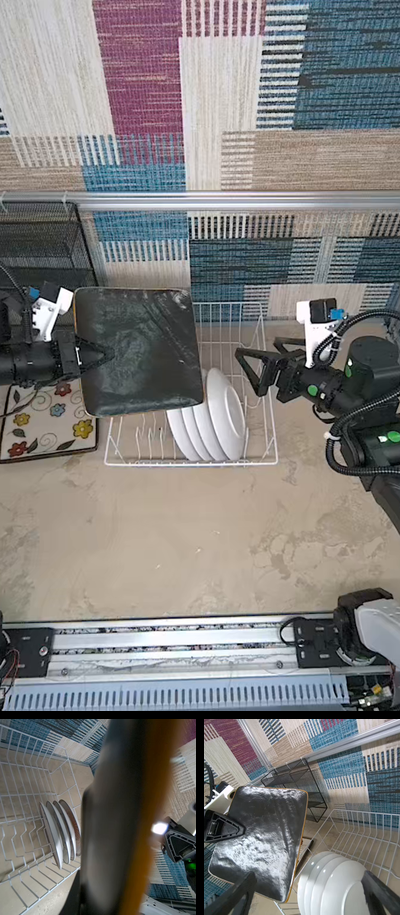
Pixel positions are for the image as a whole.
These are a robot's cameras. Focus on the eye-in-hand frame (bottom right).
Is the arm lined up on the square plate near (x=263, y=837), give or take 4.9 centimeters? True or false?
false
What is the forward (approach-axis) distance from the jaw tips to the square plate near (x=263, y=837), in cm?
~13 centimeters
